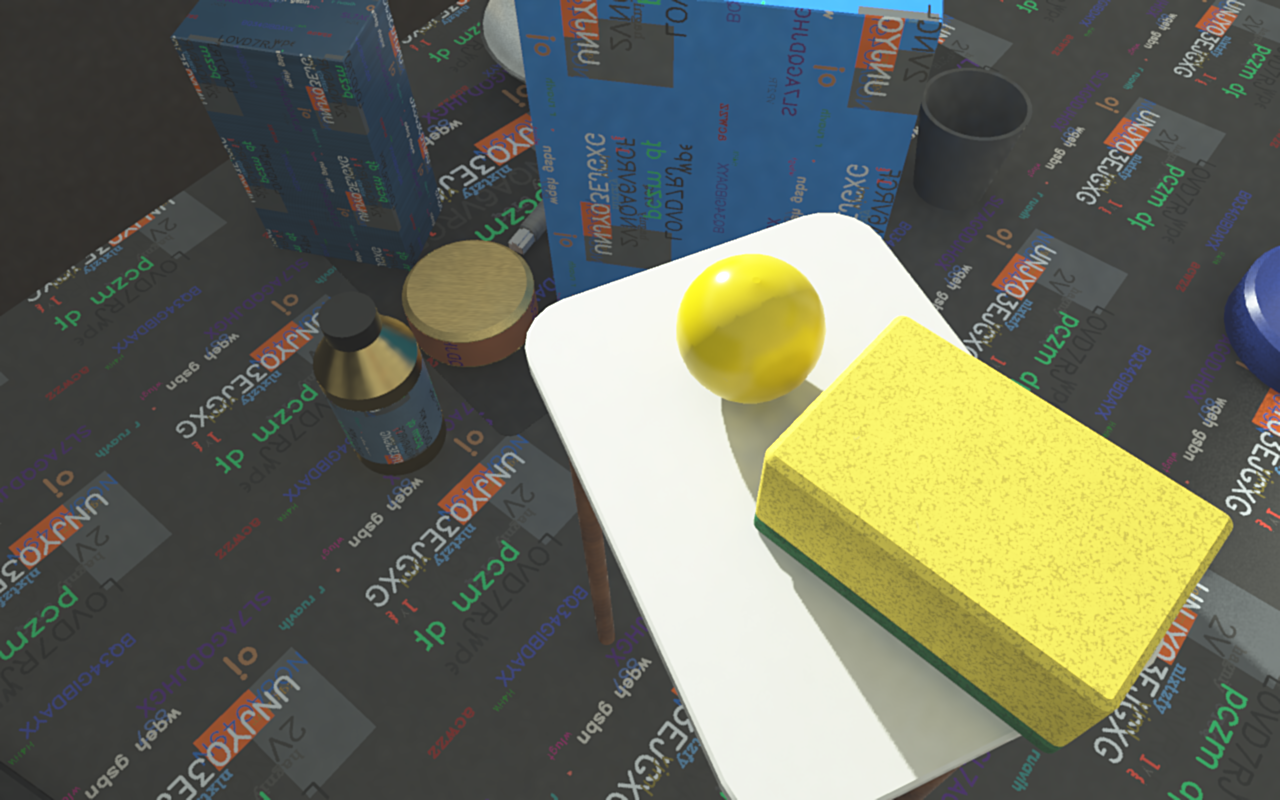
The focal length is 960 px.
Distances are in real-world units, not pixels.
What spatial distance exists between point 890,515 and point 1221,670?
15.69 inches

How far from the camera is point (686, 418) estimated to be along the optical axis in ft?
0.937

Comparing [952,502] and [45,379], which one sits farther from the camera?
[45,379]

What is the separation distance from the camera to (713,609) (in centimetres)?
25.3

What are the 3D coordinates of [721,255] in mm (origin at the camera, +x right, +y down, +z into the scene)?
(27, -48, 320)

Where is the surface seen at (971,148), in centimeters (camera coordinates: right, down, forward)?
(21.8, -16.6, 63.5)

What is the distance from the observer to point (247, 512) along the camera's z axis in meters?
0.574

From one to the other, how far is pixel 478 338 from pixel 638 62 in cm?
20.9

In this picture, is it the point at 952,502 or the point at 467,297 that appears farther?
the point at 467,297

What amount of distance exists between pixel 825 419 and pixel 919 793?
0.898 ft

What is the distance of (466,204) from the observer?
70.7 cm

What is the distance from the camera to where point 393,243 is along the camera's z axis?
2.135 ft

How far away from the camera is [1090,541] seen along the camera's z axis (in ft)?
0.718

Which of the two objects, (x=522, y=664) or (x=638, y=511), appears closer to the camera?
(x=638, y=511)

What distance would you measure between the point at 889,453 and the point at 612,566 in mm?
337

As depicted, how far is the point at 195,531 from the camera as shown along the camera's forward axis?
567mm

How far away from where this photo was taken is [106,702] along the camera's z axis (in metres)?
0.513
